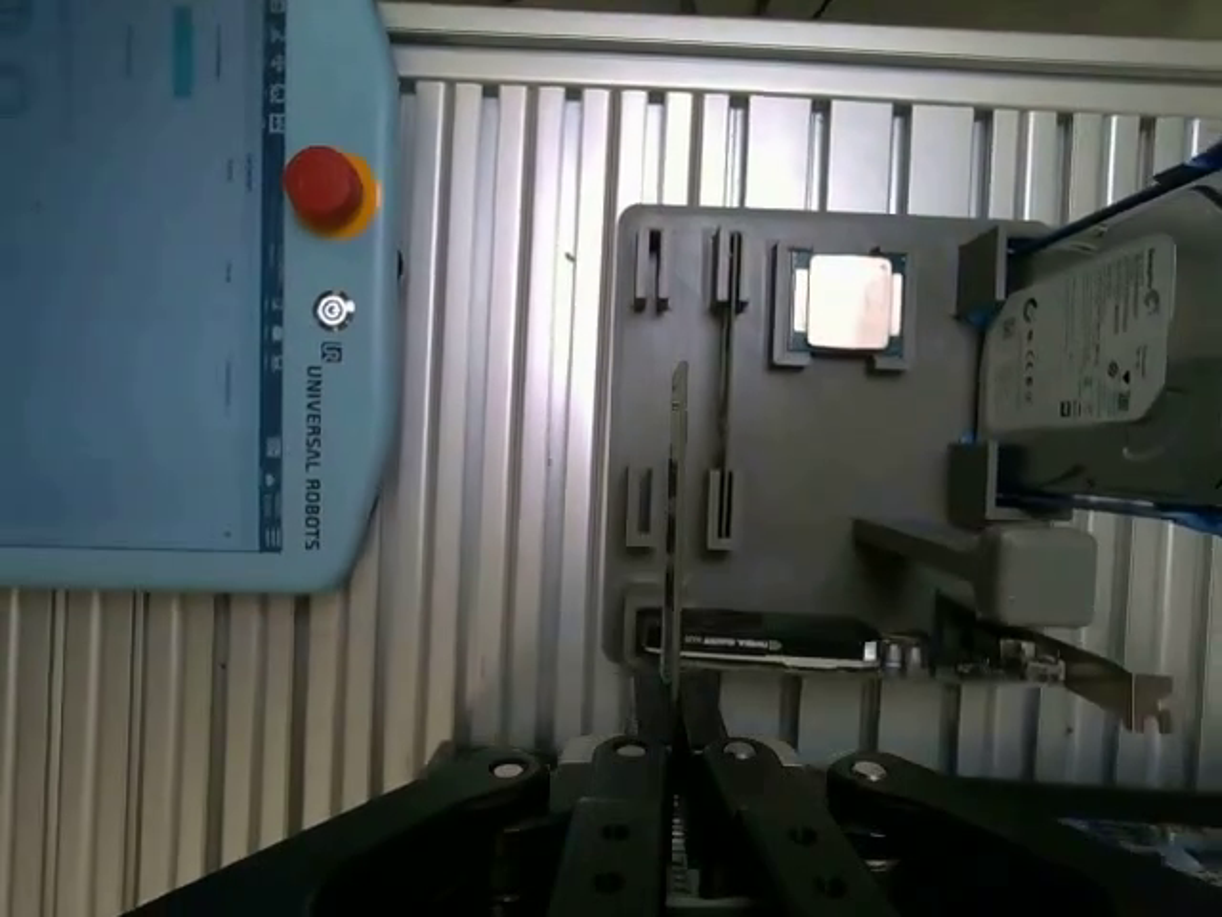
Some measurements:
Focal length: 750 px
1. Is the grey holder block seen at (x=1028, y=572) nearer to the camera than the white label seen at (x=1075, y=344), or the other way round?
The grey holder block is closer.
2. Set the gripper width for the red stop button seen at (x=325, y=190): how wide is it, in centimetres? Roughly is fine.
Probably around 3 centimetres.
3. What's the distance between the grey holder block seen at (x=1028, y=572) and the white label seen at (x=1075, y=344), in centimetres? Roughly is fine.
Around 11 centimetres.
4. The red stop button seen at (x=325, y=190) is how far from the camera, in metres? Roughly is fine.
The camera is 0.30 metres from the red stop button seen at (x=325, y=190).
